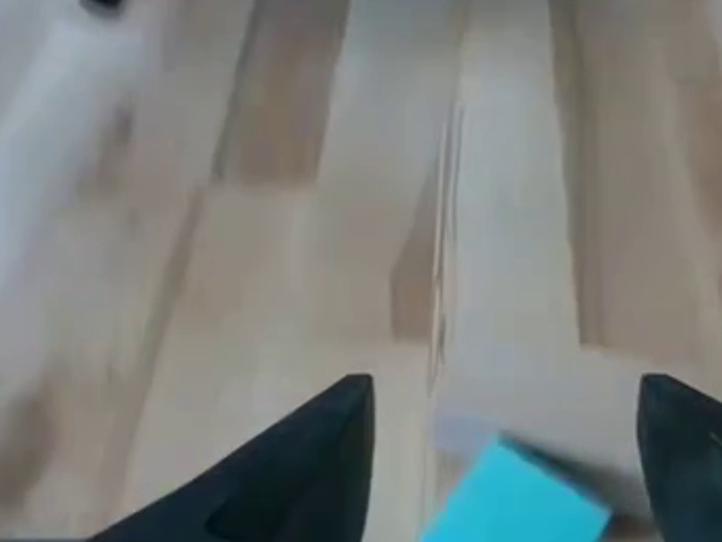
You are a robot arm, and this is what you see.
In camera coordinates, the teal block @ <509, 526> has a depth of 0.137 meters.
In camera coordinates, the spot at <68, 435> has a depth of 0.199 meters.
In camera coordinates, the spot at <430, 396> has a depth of 0.189 meters.
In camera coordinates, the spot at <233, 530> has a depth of 0.062 meters.
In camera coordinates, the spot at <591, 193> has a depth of 0.224 meters.
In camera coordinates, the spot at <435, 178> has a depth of 0.238 meters.
